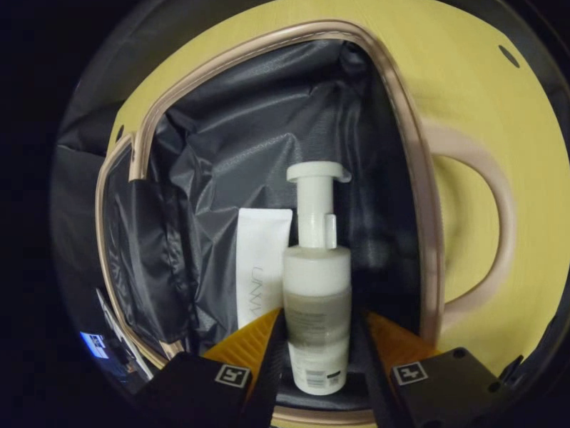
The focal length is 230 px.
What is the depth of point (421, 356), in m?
0.082
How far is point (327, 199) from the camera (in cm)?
12.1
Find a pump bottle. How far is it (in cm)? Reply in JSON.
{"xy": [315, 286], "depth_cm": 11.4}
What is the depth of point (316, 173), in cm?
11.7
